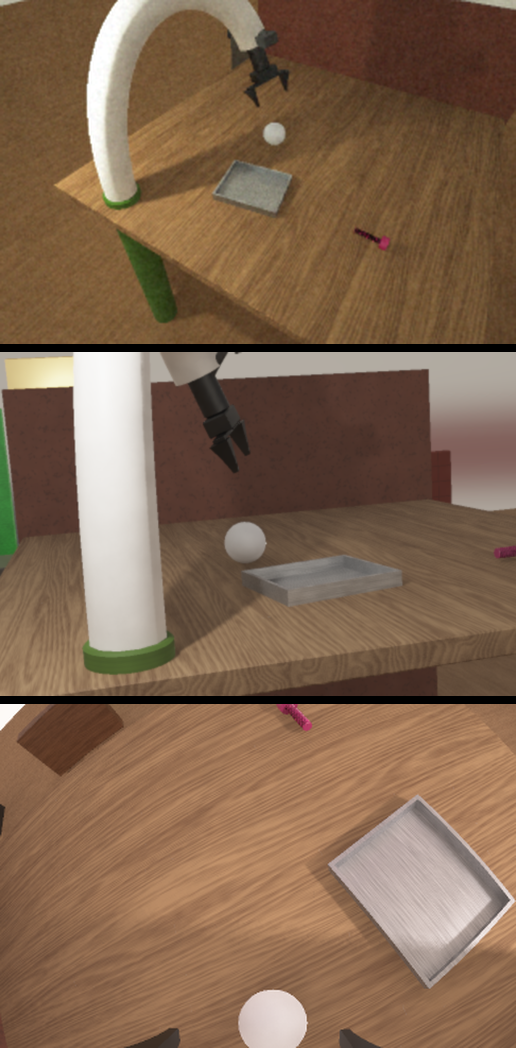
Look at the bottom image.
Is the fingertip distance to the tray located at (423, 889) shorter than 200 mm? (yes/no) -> no
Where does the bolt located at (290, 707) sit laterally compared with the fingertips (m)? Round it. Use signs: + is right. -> +0.03
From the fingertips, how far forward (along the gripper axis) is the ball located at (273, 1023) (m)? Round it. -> 0.09
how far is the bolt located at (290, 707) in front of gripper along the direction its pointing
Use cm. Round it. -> 27
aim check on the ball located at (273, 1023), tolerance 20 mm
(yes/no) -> no
